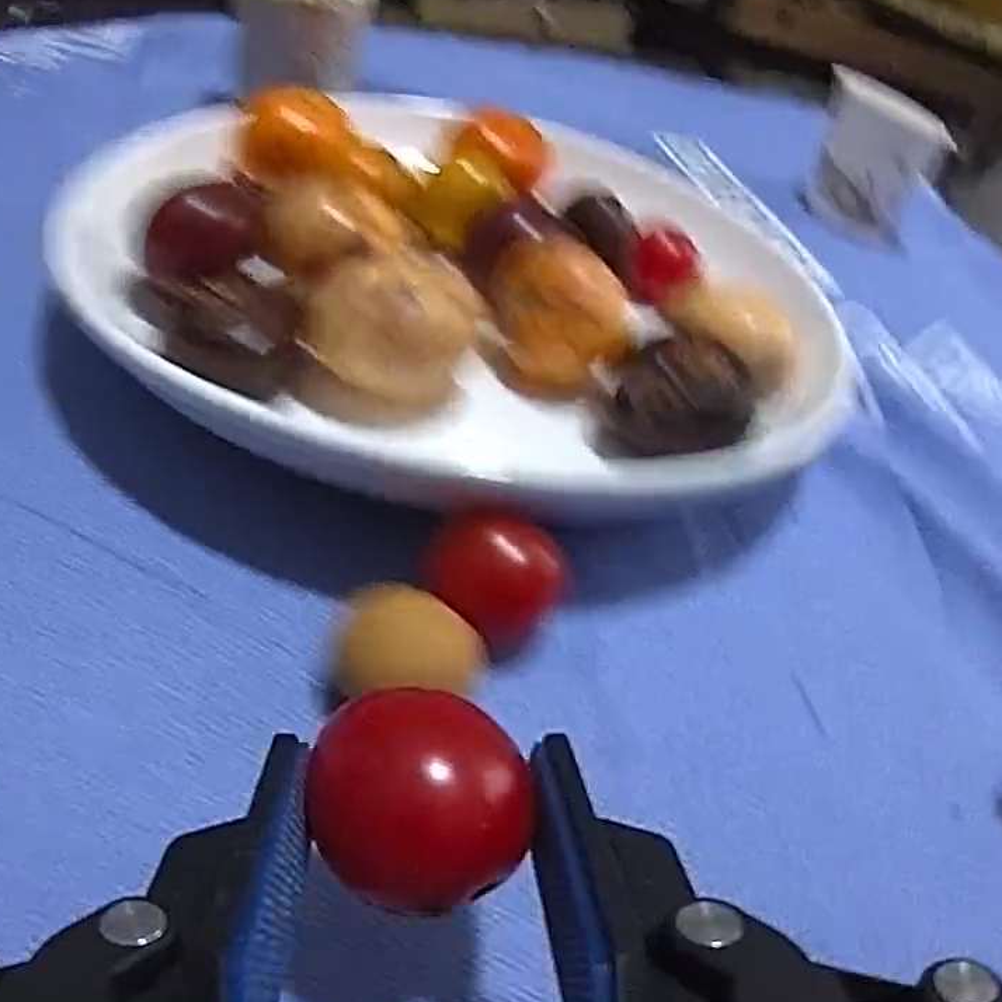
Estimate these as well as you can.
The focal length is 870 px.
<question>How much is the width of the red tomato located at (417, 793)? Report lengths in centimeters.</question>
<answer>2.9 cm</answer>
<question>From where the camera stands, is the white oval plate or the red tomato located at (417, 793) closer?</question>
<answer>the red tomato</answer>
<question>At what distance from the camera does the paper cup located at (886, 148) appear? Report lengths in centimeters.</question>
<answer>39.3 cm</answer>
